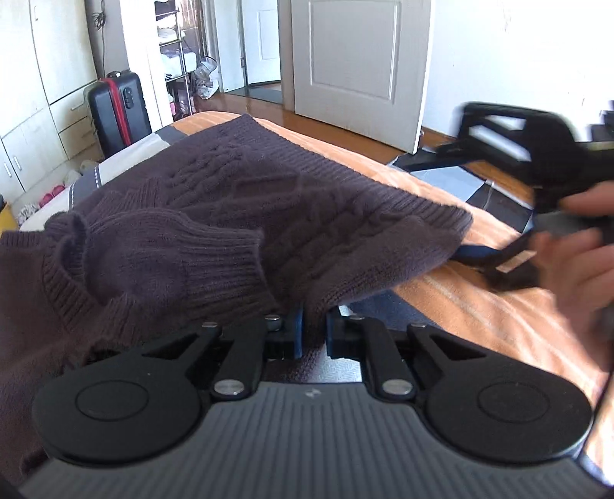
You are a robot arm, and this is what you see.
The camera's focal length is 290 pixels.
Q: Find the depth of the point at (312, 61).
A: 1.45 metres
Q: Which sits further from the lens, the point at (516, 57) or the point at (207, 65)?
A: The point at (207, 65)
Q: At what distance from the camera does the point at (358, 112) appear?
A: 1.47 metres
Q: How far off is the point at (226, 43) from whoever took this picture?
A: 2.08 metres
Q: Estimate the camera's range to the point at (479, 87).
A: 1.02 metres
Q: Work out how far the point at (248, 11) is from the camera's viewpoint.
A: 1.93 metres
